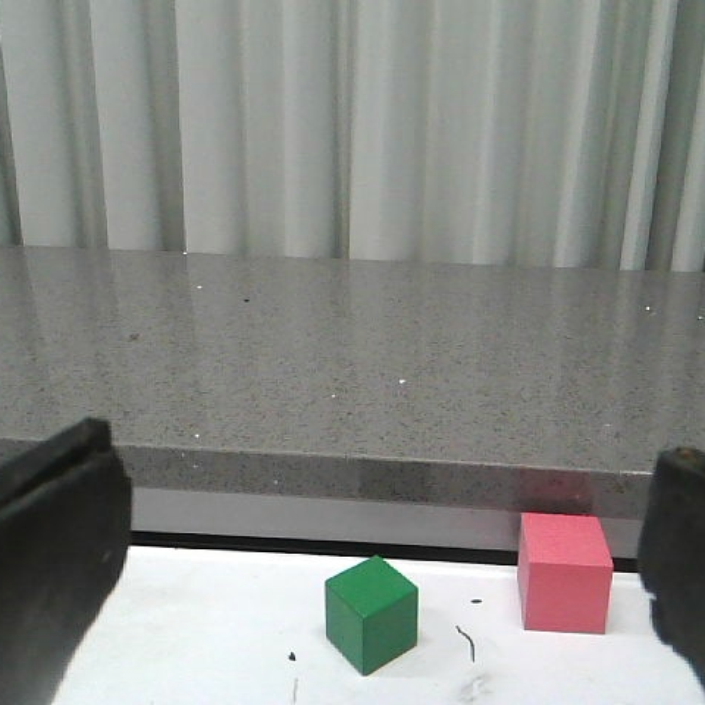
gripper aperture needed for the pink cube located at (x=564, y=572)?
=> Probably around 6.7 centimetres.
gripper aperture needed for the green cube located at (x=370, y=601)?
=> Probably around 7.2 centimetres.
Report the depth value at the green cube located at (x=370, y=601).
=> Depth: 48.9 centimetres.
